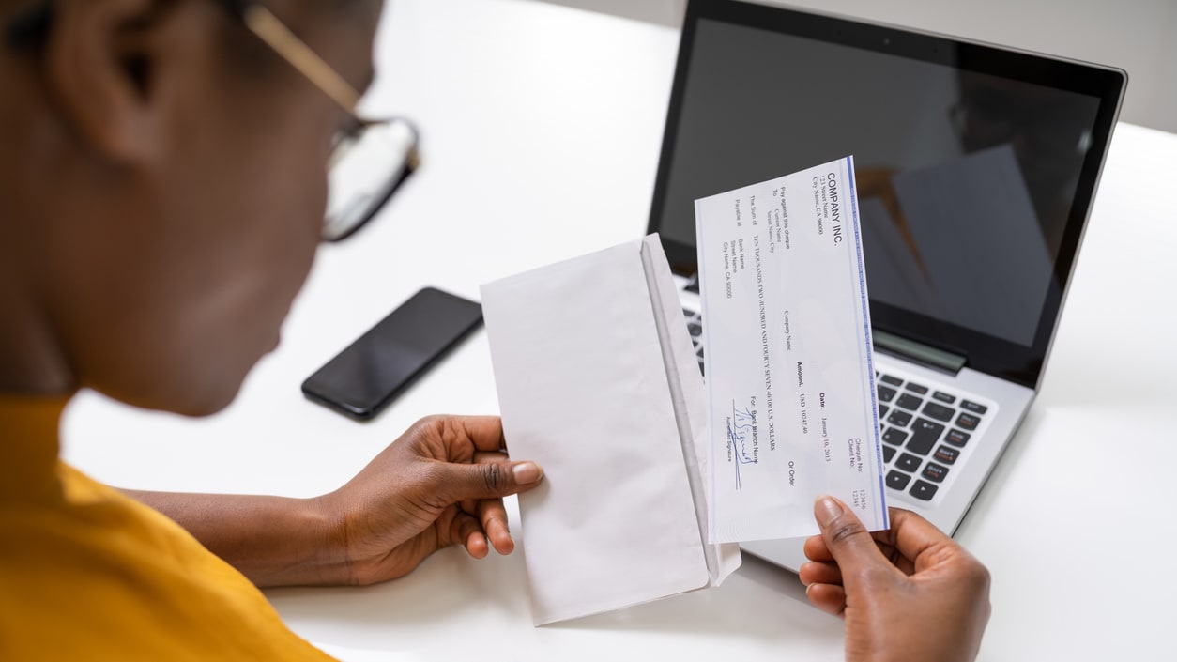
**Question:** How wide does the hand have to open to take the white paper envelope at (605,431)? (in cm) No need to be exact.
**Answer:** Around 11 cm across.

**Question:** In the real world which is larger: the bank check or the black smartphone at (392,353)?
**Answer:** The bank check is the larger one.

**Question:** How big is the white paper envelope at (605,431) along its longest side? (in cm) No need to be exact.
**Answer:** Around 20 cm, longest side.

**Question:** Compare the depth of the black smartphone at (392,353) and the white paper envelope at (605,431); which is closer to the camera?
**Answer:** I'd say the white paper envelope.

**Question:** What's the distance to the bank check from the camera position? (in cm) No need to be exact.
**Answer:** Its depth is about 81 cm.

